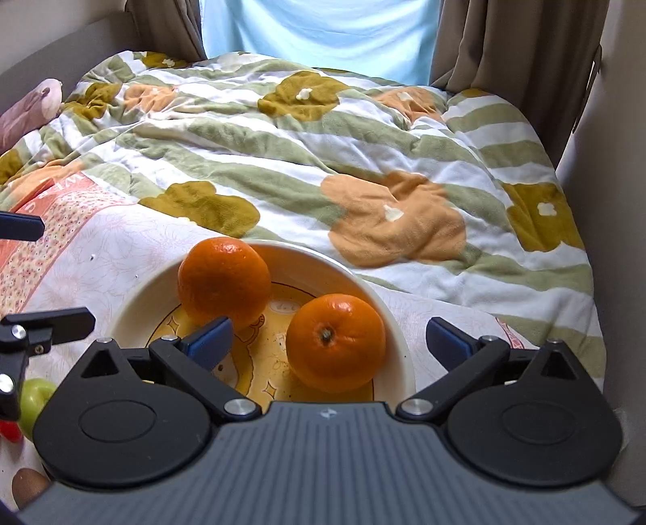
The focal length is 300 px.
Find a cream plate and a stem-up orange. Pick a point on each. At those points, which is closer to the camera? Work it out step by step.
Cream plate: pixel (137, 299), depth ≈ 18.1 cm
Stem-up orange: pixel (335, 343), depth ≈ 15.3 cm
Compare the depths: 15.3 < 18.1
Answer: stem-up orange
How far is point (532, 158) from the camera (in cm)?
64.3
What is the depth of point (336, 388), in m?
0.16
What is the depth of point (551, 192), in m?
0.58
